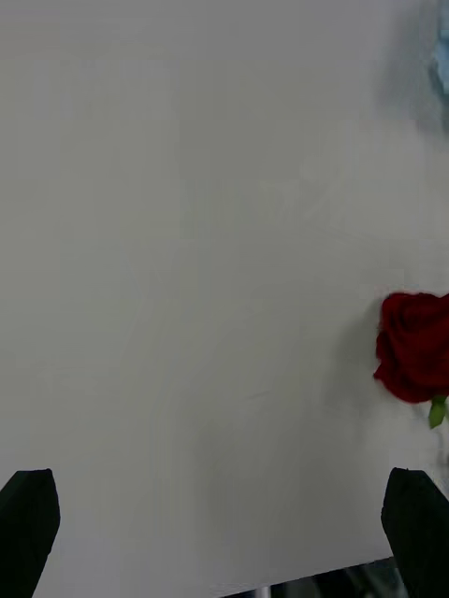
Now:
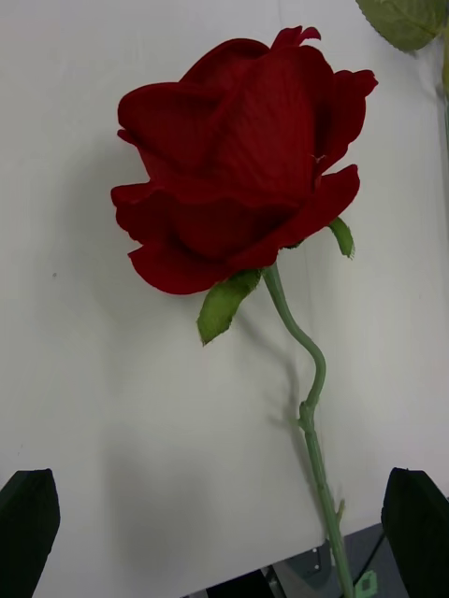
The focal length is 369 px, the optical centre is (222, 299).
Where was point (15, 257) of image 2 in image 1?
[317, 372]
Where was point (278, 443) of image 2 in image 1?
[436, 473]
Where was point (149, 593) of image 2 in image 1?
[371, 551]
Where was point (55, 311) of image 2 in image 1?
[333, 398]
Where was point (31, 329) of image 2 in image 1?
[323, 407]
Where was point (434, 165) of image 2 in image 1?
out of view
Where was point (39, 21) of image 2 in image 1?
[328, 257]
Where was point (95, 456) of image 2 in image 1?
[348, 473]
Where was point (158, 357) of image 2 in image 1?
[377, 422]
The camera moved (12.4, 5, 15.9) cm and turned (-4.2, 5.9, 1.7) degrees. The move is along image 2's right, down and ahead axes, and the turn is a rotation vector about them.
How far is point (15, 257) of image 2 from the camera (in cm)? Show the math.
Match in image 1: (317, 372)
Lens distortion: small
With the camera's turn undone = (317, 372) rotated by (4.2, -5.9, -1.7) degrees = (278, 341)
Shift in x = 278 − 15 = 263 px
Pixels from centre = 278 − 222 = 56 px
Depth = (focal length × move right − pixels from centre × move ahead) / shift = (369 × 12.4 − 56 × 15.9) / 263 = (4575.6 − 890.4) / 263 = 3685.2 / 263 = 14.0 cm
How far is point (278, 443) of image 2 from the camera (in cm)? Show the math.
Match in image 1: (436, 473)
Lens distortion: small
With the camera's turn undone = (436, 473) rotated by (4.2, -5.9, -1.7) degrees = (387, 428)
Shift in x = 387 − 278 = 109 px
Pixels from centre = 387 − 222 = 165 px
Depth = (focal length × move right − pixels from centre × move ahead) / shift = (369 × 12.4 − 165 × 15.9) / 109 = (4575.6 − 2623.5) / 109 = 1952.1 / 109 = 17.9 cm
